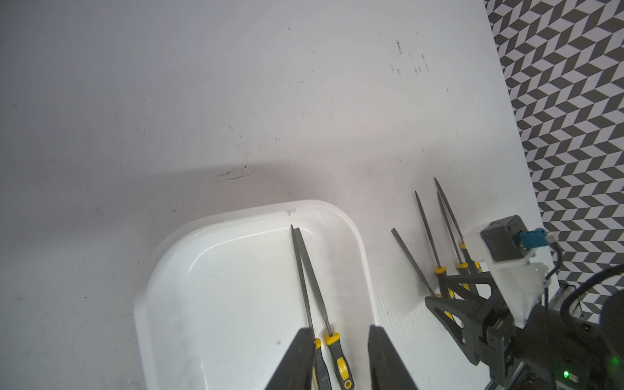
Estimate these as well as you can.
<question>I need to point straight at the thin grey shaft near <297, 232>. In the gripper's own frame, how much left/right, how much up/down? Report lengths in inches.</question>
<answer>1.2 inches left and 2.2 inches down.</answer>
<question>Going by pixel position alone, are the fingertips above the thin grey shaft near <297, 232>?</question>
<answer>No.</answer>
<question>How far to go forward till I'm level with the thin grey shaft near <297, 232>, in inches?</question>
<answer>About 6.0 inches.</answer>
